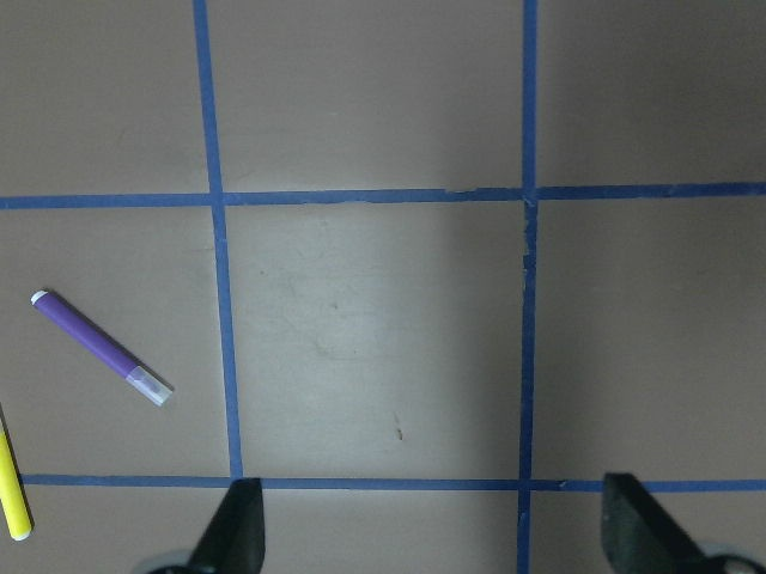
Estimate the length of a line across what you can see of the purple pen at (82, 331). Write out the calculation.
Physical size ≈ 13.2 cm
Edge pixels: (36, 293), (166, 399)
Size in the image = √((166 - 36)² + (399 - 293)²) = 168 px
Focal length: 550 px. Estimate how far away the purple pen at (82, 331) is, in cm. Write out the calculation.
Distance from the camera = focal length · physical size / size in the image = 550 · 13.2 / 168 = 43.2 cm
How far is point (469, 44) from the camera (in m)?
0.402
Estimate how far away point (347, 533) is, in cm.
47.9
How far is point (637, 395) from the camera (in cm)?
44.4
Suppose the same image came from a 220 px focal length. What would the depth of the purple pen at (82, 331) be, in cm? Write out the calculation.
Distance from the camera = focal length · physical size / size in the image = 220 · 13.2 / 168 = 17.3 cm
